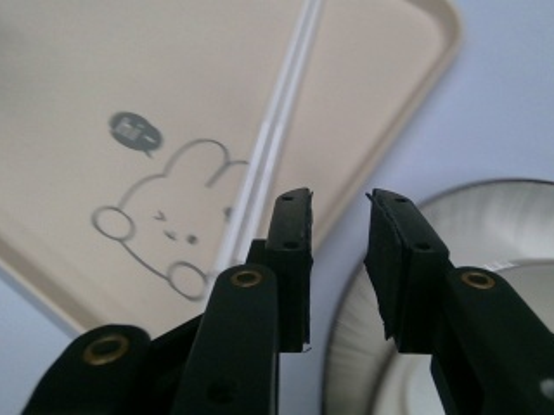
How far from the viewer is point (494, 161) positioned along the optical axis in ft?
0.656

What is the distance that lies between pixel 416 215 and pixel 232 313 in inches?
1.90

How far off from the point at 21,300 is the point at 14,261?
0.058 ft

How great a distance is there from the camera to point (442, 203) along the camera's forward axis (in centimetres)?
15.8

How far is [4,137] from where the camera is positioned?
0.205 meters

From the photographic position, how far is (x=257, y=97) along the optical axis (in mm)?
212

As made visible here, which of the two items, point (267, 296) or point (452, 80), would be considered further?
point (452, 80)

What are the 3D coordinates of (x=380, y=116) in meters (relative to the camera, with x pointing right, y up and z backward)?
(0.058, 0.051, -0.207)

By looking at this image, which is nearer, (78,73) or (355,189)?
(355,189)

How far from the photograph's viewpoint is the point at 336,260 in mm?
183

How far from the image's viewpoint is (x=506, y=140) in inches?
8.05

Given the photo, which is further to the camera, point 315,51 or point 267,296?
point 315,51

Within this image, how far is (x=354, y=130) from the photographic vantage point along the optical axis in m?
0.204

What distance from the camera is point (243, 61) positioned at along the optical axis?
221mm

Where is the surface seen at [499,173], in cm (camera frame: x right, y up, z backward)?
(12.3, 1.9, -19.8)

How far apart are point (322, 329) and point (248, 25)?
0.594 feet

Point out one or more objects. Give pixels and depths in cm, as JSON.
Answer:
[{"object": "chopsticks", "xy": [274, 142], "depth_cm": 20.2}]

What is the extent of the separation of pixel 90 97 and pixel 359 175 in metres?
0.152
